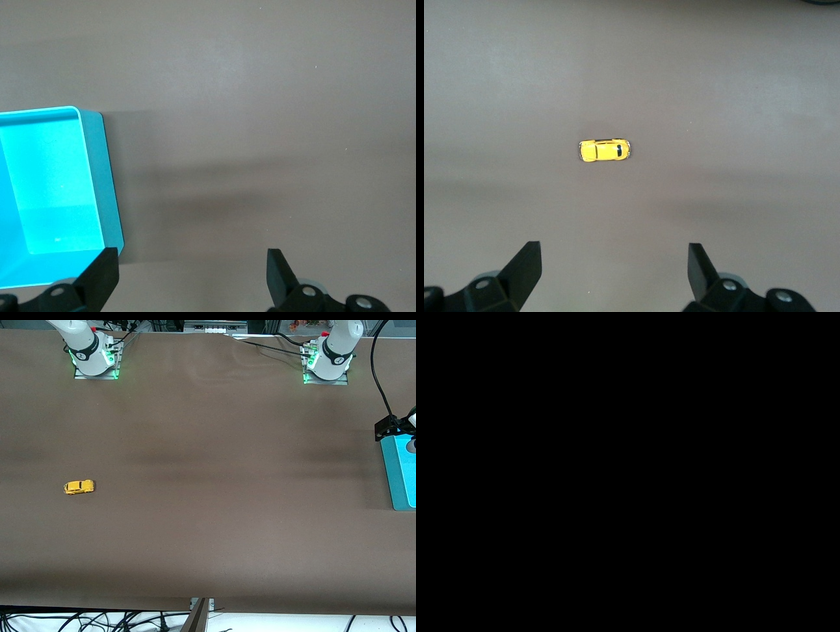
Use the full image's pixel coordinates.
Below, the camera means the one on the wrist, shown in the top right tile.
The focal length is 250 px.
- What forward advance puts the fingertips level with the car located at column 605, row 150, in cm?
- About 37.8 centimetres, forward only.
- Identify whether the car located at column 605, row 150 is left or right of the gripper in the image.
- Left, no doubt.
